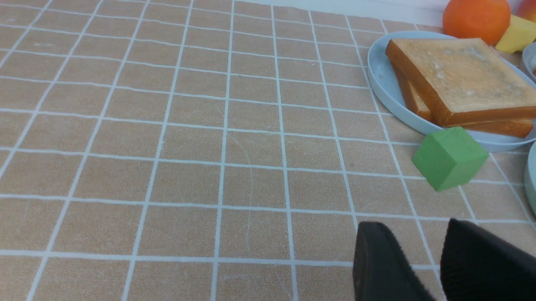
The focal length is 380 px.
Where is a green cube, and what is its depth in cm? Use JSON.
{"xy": [451, 156], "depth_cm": 27.0}
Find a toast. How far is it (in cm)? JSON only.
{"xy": [473, 91], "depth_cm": 34.3}
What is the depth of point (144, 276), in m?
0.20
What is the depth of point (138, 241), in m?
0.22
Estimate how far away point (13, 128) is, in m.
0.27
